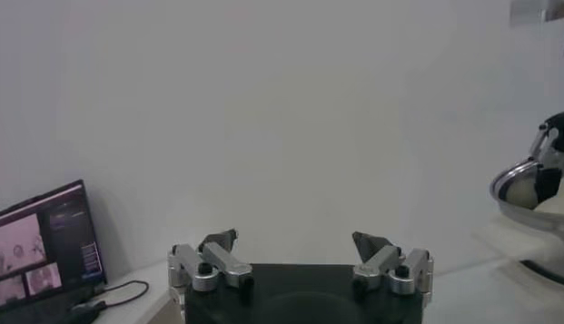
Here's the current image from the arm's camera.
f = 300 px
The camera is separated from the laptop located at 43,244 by 758 mm.
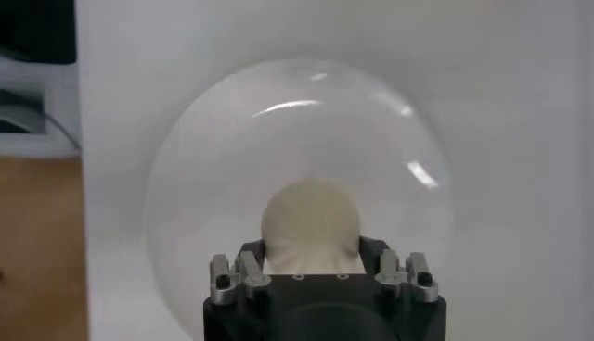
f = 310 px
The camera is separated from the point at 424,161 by 342 mm.
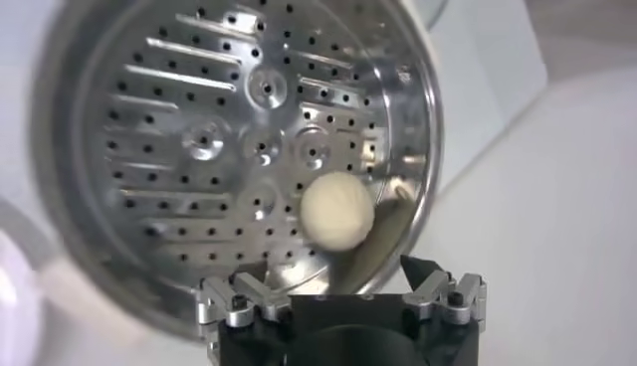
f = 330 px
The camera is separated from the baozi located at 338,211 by 294 mm.
